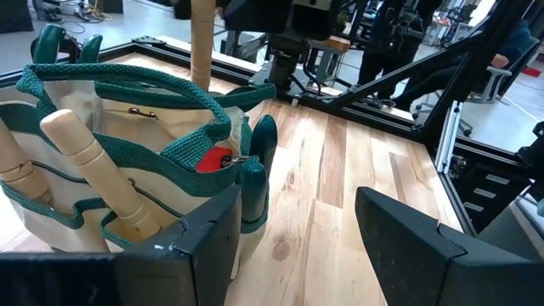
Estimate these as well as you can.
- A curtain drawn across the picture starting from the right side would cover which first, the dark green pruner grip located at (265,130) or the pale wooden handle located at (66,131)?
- The dark green pruner grip.
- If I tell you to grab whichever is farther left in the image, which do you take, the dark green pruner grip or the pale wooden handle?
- The pale wooden handle.
